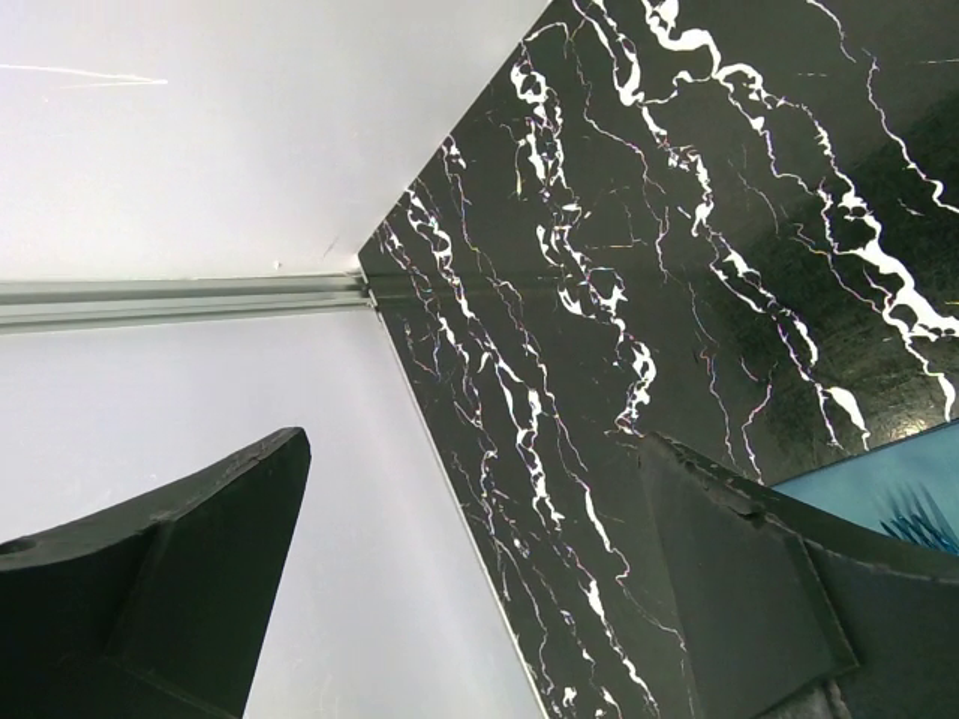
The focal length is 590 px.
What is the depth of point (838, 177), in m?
0.31
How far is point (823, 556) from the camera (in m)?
0.07
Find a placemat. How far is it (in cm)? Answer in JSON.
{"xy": [899, 481], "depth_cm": 30.3}
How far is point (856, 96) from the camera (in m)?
0.30
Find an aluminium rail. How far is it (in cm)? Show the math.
Pixel: (180, 297)
Edges: (184, 281), (185, 321)
Span in pixels = sqrt((185 - 184)^2 + (321 - 281)^2) = 40 px
Actual span ≈ 3.8 cm
Distance from the camera = focal length * actual span / span in pixels = 590 * 3.8 / 40 = 56.0 cm
